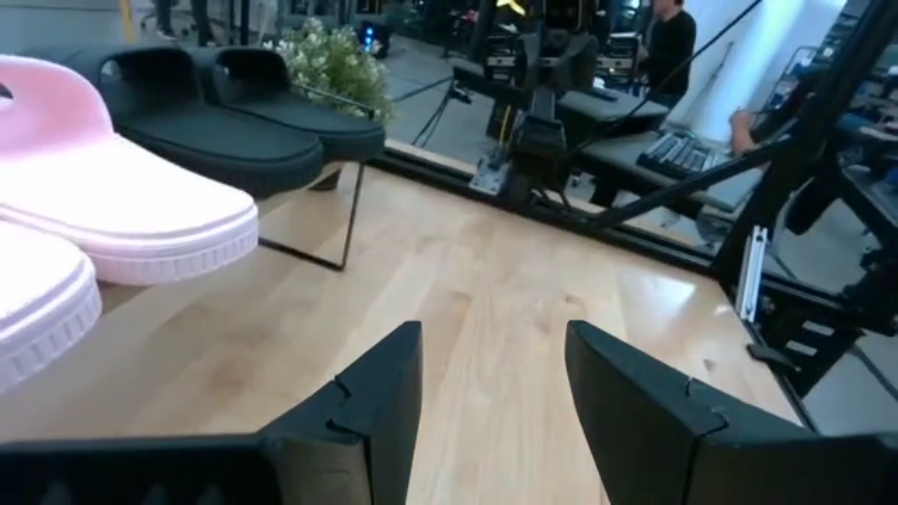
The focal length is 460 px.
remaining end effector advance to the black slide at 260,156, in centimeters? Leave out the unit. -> 19.5
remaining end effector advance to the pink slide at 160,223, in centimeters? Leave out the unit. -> 9.3
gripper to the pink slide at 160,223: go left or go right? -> left
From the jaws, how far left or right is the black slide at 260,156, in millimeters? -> 133 to the left
